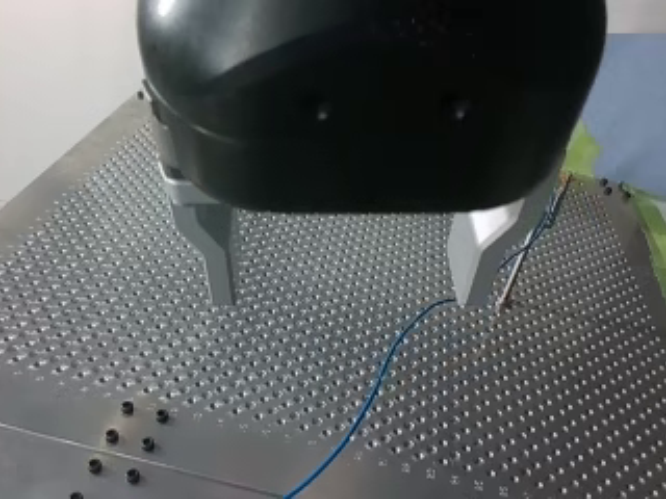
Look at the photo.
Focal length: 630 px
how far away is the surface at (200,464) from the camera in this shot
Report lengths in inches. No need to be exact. 19 in.
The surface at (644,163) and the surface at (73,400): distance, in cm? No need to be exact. roughly 110 cm
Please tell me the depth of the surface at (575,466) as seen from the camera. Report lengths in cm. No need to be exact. 55 cm or so.
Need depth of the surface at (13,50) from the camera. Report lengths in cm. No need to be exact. That's 159 cm.
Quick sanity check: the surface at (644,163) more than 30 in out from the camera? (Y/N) Y
